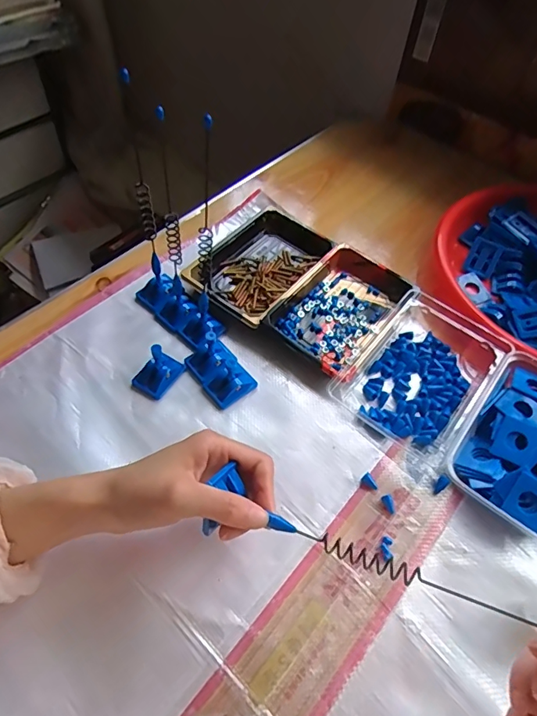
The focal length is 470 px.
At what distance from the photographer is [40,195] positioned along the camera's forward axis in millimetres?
1159

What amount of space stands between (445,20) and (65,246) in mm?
930

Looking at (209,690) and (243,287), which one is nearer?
(209,690)

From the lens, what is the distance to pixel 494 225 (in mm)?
586

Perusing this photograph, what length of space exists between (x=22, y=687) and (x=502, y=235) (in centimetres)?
64.3

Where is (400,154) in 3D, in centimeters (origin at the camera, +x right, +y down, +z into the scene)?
(19.9, -30.8, 70.8)

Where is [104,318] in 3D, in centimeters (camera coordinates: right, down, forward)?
(-17.5, -4.2, 49.8)

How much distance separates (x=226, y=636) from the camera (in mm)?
339

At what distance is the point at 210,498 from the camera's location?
290 millimetres

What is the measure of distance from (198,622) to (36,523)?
0.136 metres

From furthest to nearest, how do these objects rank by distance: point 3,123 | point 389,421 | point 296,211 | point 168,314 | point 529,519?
1. point 3,123
2. point 296,211
3. point 168,314
4. point 389,421
5. point 529,519

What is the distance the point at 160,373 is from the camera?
17.51 inches

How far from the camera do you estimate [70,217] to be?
3.943 ft

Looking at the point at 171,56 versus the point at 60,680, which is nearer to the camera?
the point at 60,680

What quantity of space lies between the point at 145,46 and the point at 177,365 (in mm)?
944

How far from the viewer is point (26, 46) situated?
904 millimetres

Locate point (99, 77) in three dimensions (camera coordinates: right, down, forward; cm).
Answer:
(-38.2, -63.6, 105.7)

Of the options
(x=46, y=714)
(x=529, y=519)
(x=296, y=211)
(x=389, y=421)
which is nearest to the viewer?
(x=46, y=714)

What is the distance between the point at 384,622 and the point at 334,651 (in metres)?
0.043

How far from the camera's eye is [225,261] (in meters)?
0.553

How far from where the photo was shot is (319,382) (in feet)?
1.527

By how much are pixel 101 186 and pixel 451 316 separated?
1005 mm

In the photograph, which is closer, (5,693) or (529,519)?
(5,693)
